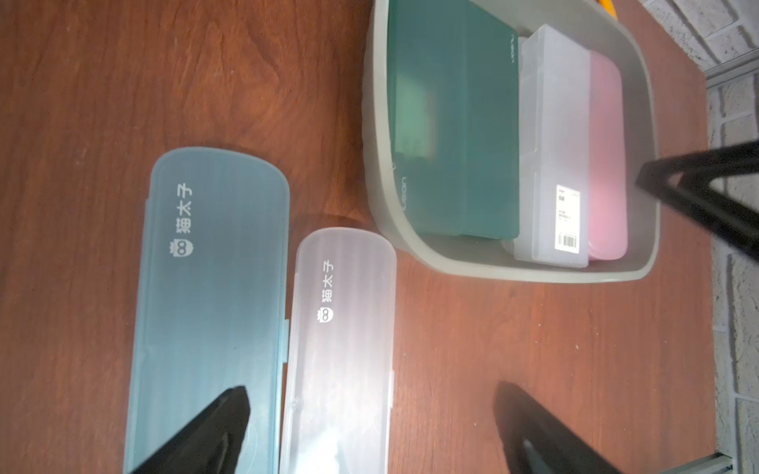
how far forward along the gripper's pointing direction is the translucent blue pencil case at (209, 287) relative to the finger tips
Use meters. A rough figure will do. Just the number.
0.06
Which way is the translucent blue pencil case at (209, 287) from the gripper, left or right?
left
